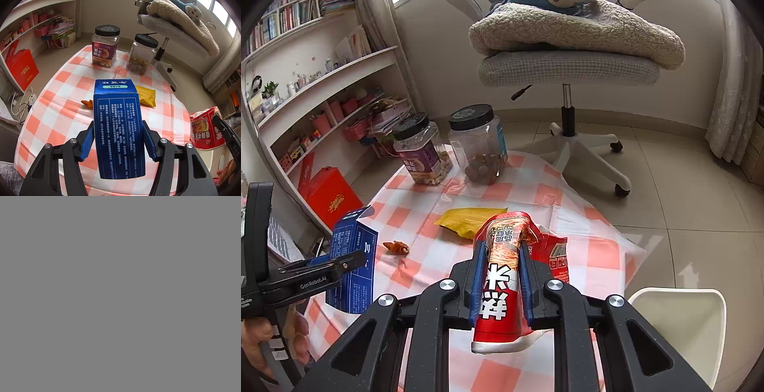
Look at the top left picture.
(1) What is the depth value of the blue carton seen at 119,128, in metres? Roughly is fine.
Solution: Approximately 0.10 m
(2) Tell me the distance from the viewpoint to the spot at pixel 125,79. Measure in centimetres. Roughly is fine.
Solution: Approximately 14 cm
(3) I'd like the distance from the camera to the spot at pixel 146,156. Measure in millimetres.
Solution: Approximately 225 mm
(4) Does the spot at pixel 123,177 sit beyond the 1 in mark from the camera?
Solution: Yes
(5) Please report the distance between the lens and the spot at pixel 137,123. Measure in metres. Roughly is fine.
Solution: Approximately 0.10 m
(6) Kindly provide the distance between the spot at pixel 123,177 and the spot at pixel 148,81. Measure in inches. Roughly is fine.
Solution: Approximately 14 in
